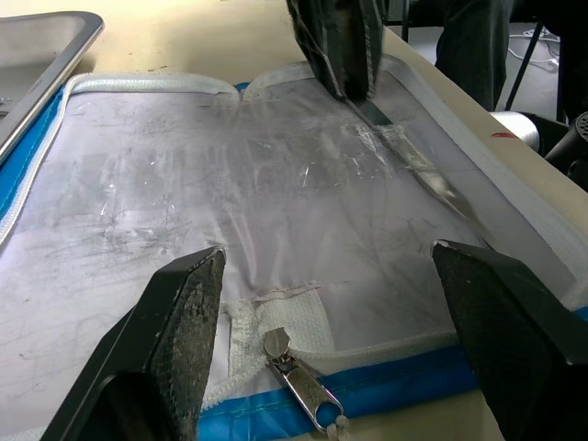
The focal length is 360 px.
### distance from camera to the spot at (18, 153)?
Looks like 5.8 in.

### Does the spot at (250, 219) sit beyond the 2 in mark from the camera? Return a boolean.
True

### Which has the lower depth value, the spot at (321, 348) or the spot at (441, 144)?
The spot at (321, 348), it seems.

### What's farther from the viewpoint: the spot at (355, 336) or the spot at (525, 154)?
The spot at (525, 154) lies farther out.

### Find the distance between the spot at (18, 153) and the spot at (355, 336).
About 6.0 in.

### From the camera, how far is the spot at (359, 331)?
Roughly 3.6 in from the viewpoint.

